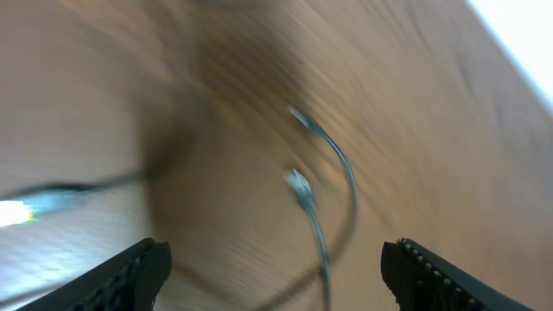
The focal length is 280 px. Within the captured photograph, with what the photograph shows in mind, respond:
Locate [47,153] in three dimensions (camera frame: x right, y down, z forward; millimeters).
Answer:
(-141, -1, 169)

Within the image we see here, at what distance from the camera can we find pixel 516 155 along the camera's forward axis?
1.399 ft

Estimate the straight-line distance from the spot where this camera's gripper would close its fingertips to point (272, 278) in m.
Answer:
0.149

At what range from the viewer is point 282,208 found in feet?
0.782

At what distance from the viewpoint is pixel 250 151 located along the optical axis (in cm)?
22.9

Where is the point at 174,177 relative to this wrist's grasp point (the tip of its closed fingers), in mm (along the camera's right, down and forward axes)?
(-74, -18, 106)

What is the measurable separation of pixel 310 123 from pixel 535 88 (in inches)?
17.21

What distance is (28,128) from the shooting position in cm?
16.6

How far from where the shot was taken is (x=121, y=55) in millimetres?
192

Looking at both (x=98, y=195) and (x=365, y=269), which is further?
(x=365, y=269)

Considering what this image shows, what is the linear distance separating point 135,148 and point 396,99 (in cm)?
26.6

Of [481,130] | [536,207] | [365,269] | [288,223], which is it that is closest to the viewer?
[288,223]

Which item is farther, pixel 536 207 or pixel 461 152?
pixel 536 207

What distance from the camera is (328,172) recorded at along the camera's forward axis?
26.3 centimetres

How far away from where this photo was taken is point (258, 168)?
0.231 m

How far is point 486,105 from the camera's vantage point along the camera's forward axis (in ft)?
1.304

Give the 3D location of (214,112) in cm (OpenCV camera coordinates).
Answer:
(-5.0, -3.3, 21.8)

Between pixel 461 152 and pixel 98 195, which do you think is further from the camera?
pixel 461 152

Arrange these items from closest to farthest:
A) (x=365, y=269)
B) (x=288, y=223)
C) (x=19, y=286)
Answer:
(x=19, y=286) → (x=288, y=223) → (x=365, y=269)

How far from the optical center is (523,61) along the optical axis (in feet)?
1.385

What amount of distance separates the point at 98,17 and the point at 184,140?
99mm

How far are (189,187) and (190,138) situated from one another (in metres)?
0.036

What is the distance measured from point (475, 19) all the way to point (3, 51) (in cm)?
52.5

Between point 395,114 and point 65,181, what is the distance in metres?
0.302

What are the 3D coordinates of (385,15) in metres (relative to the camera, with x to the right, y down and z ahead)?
(0.122, -0.160, 0.317)

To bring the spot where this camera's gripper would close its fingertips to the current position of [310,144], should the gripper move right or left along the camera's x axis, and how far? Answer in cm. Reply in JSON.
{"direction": "right", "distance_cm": 3.0}

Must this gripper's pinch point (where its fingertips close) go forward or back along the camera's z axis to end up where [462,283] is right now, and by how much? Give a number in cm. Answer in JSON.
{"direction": "back", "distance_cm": 3.1}
